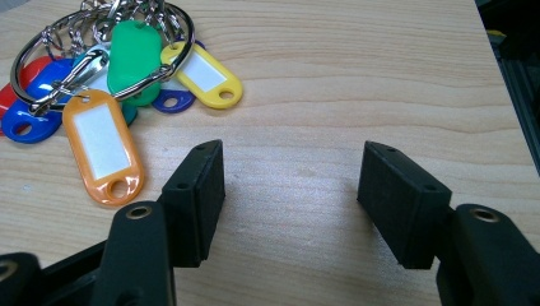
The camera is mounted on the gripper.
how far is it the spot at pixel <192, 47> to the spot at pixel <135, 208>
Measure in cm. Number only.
9.8

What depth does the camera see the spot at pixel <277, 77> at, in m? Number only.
0.140

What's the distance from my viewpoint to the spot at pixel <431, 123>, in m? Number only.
0.127

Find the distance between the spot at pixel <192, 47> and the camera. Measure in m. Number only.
0.137

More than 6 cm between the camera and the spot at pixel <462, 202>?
Yes

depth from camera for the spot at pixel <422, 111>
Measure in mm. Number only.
130

